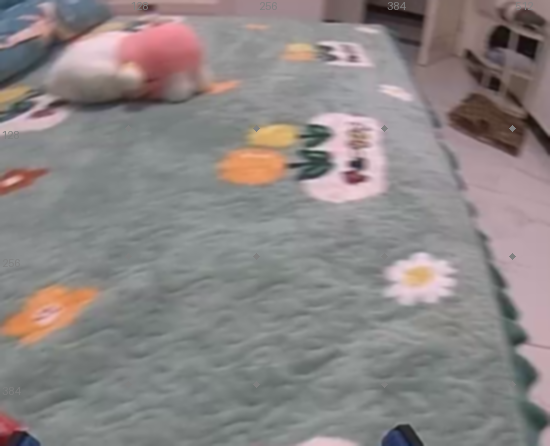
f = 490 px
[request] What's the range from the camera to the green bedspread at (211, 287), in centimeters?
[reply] 41.4
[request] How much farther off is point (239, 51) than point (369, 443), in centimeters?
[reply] 77.2
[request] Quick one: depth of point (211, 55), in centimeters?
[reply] 102.9
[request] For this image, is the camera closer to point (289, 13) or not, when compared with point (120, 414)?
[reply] No.
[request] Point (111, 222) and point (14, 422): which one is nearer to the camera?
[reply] point (14, 422)
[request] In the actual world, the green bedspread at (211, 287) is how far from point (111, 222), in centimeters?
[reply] 15.0
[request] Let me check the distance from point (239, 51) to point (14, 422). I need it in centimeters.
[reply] 94.9
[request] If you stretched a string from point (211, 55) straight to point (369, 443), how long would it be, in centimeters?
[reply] 91.8
